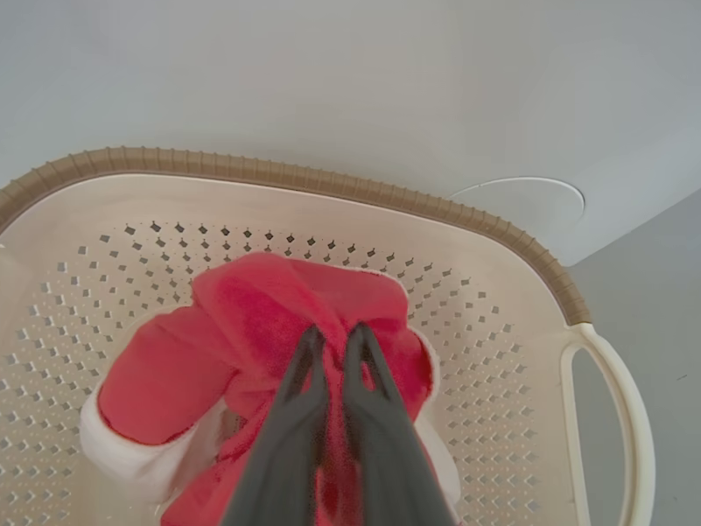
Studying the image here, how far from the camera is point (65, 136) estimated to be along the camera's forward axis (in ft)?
0.667

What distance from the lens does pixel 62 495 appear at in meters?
0.229

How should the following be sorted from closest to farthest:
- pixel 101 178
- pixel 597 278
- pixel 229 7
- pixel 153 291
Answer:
pixel 229 7 → pixel 101 178 → pixel 153 291 → pixel 597 278

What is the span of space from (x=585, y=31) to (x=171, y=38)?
0.158 meters

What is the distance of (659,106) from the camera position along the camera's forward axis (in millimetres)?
197

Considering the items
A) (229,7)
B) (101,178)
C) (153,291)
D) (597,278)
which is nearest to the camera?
(229,7)

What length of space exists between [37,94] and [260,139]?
9.7cm

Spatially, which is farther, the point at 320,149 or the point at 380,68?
the point at 320,149

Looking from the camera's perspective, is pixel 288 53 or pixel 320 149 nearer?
pixel 288 53

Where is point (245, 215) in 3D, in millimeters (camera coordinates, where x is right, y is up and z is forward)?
(-54, 24, 219)

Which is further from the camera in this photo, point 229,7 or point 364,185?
point 364,185

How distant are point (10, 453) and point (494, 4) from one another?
0.288m

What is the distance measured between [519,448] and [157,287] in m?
0.222

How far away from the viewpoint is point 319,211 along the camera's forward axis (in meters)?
0.217

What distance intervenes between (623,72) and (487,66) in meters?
0.060

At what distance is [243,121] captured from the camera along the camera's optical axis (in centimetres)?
19.8

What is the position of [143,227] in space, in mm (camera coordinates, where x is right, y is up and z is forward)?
(-105, 18, 215)

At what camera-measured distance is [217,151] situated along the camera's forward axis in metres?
0.216

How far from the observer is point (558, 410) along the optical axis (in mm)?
199

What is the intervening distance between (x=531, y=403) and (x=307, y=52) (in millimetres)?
193

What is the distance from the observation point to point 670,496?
0.323 meters

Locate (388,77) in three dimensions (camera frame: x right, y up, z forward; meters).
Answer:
(0.016, 0.078, 0.179)

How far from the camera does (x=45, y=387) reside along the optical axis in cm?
22.3
